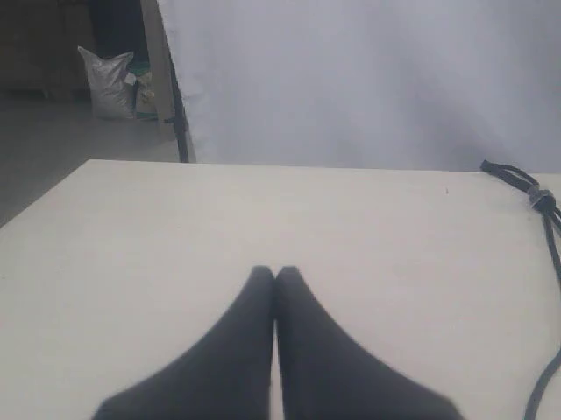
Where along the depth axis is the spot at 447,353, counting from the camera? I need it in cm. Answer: 35.1
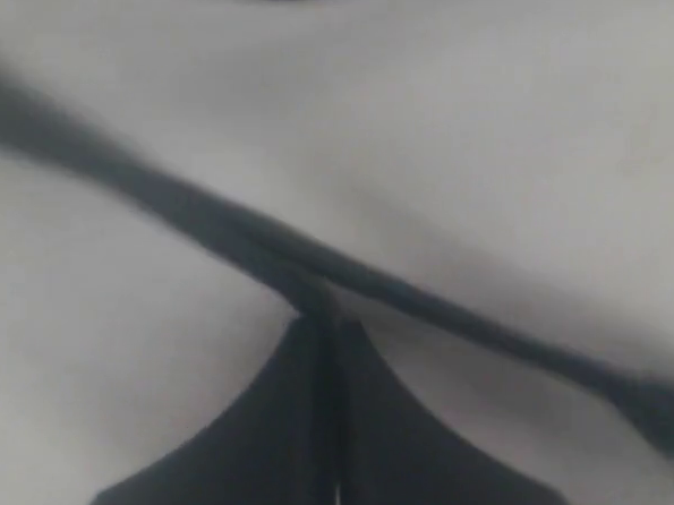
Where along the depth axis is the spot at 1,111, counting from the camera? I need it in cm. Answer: 13.1
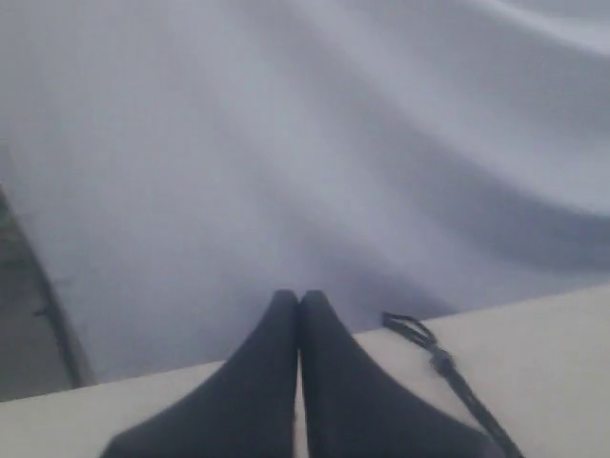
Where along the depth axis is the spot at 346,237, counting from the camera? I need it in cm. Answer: 41.4
